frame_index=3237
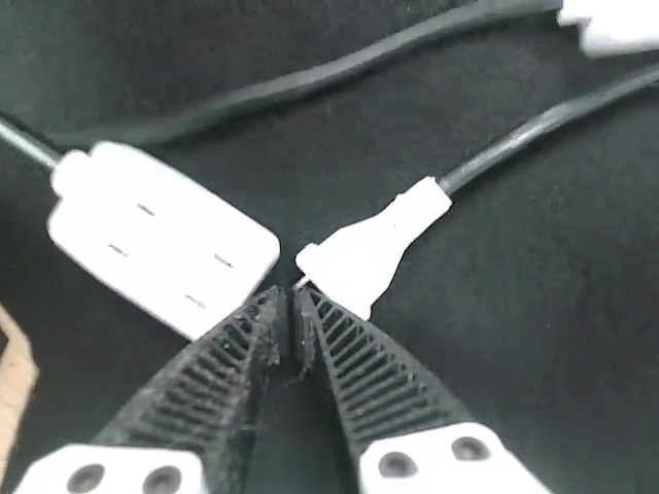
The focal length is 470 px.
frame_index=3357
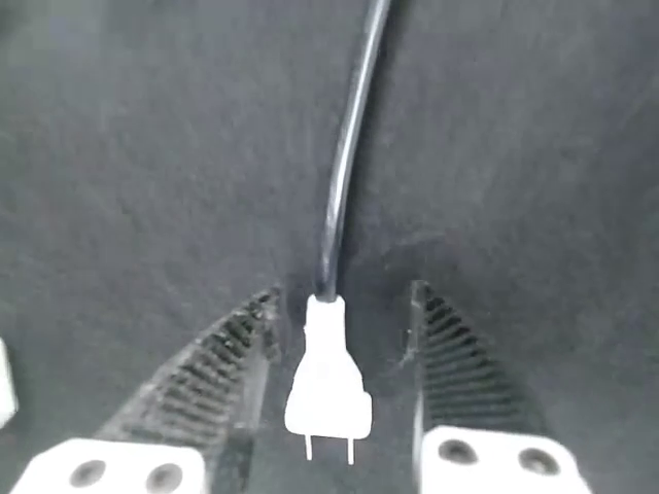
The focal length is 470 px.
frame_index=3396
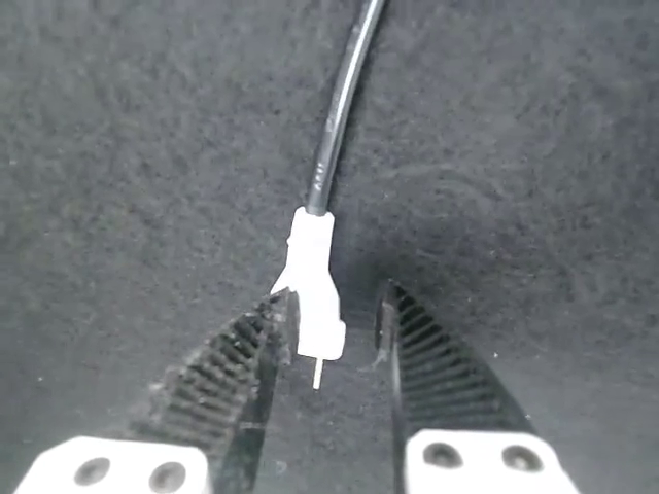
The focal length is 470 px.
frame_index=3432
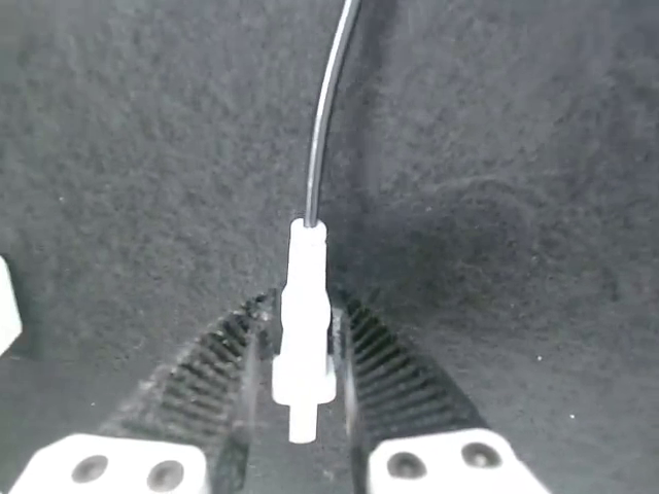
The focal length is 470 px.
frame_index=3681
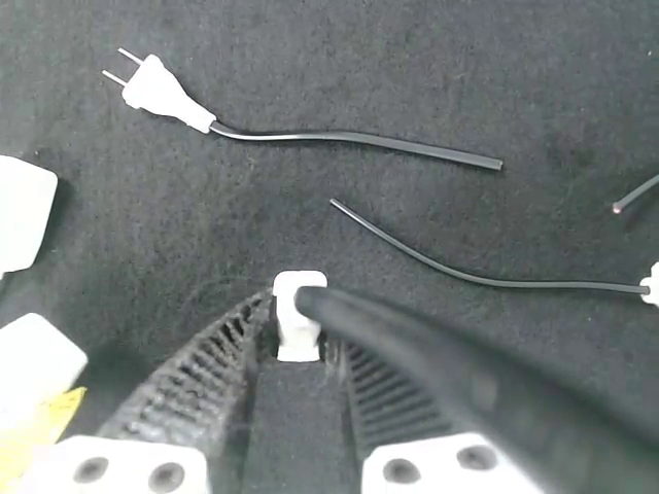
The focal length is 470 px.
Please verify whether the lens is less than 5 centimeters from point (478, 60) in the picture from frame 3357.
no
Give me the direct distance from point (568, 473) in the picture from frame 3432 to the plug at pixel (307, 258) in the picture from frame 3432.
Looks like 12.9 centimeters.
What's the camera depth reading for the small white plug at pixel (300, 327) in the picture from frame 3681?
The depth is 12.0 centimeters.
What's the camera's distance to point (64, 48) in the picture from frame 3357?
Point (64, 48) in the picture from frame 3357 sits about 10.6 centimeters away.
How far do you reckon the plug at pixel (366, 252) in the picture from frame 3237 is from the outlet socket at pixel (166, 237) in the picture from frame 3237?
Roughly 5.4 centimeters.
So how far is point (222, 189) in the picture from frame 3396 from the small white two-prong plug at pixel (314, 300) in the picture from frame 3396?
3.6 centimeters
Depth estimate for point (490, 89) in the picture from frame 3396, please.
9.7 centimeters or so.
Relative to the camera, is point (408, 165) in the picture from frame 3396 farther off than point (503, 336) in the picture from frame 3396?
no
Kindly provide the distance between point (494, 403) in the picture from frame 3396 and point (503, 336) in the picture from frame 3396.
My estimate is 4.9 centimeters.
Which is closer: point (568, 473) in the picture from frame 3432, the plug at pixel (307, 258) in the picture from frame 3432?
The plug at pixel (307, 258) in the picture from frame 3432 is closest.
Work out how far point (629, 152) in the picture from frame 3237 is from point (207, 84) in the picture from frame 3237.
Close to 11.4 centimeters.
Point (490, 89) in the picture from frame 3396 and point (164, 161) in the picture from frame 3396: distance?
The distance is about 7.4 centimeters.
